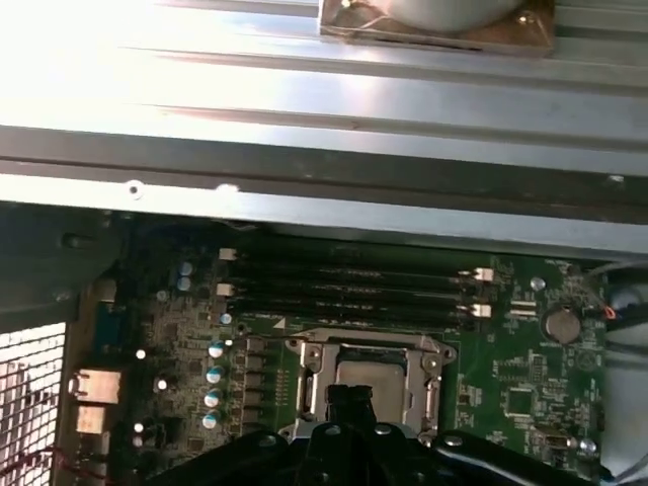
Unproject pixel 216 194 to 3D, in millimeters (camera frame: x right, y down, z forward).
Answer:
(-26, -13, 97)

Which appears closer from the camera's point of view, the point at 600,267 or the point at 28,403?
the point at 28,403

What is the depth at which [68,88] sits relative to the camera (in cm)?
27.7

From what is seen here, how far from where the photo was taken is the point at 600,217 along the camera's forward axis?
9.7 cm

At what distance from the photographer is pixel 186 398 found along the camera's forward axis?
0.24 metres

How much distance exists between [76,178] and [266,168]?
4.7 cm

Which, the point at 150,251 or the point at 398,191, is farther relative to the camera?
the point at 150,251

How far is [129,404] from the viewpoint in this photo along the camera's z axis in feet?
0.78

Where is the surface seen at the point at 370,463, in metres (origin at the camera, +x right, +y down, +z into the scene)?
(0.013, 0.056, 0.104)

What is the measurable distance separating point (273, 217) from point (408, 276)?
0.16m

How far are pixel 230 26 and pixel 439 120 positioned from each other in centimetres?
16.0

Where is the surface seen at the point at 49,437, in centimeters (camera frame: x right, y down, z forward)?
(-13.7, 9.6, 20.0)

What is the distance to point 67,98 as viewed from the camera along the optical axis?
276mm

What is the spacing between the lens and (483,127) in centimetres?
27.4

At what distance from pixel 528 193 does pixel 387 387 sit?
0.17m

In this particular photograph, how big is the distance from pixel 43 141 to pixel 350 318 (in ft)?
0.59

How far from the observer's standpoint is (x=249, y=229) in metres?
0.24

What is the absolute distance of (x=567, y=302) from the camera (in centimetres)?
24.4

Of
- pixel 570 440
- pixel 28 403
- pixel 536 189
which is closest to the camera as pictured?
pixel 536 189

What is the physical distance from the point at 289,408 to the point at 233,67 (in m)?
0.23

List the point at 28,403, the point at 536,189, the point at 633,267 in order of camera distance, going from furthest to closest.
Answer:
1. the point at 633,267
2. the point at 28,403
3. the point at 536,189

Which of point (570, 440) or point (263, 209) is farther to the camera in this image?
point (570, 440)

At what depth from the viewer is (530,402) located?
0.790 ft
